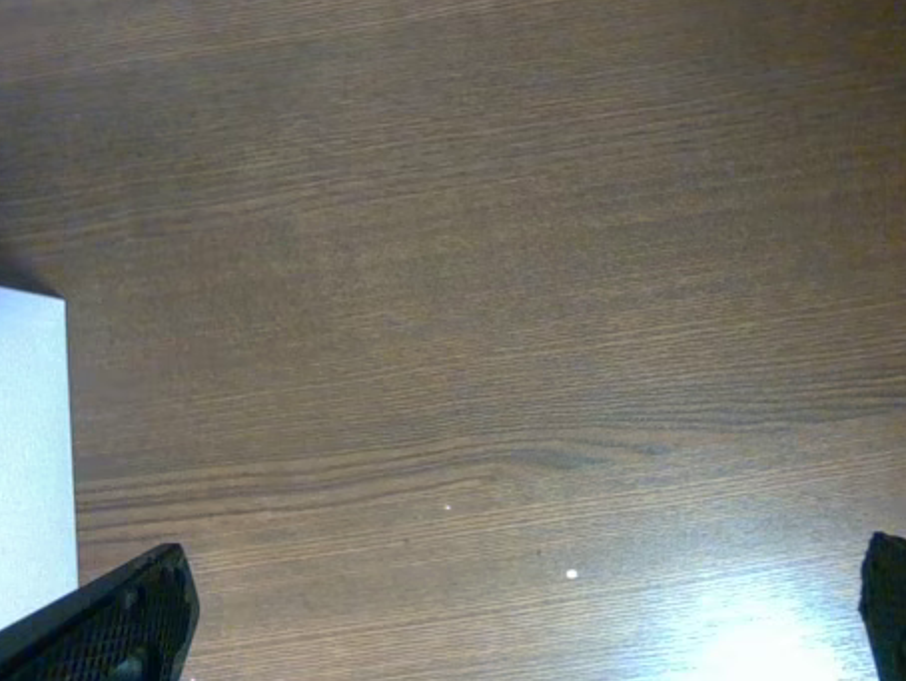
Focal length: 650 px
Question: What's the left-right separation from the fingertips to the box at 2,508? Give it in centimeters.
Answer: 24.0 cm left

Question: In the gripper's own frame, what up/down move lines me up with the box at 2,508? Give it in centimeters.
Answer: 12.7 cm down

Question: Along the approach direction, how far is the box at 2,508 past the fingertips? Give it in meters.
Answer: 0.172 m

